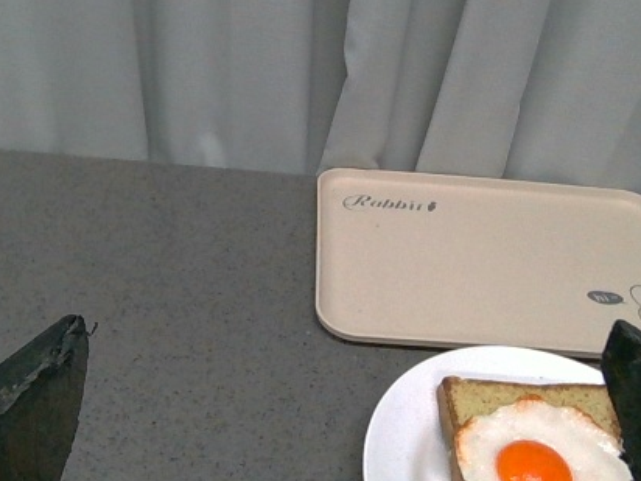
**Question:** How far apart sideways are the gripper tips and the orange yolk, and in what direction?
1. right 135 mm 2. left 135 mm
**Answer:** 1.

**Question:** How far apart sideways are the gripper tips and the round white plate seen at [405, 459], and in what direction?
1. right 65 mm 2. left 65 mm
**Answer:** 1.

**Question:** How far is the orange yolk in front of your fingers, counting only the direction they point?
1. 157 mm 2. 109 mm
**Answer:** 1.

